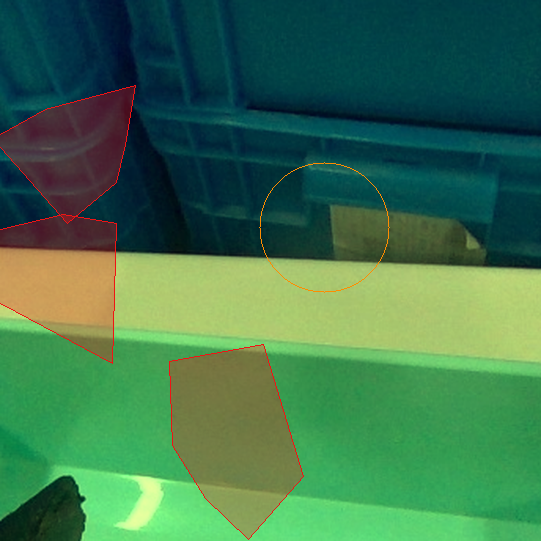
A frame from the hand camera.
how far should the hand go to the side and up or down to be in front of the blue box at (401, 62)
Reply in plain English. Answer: That's 1.7 in right and 1.7 in up.
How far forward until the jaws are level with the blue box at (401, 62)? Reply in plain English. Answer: 10.4 in forward.
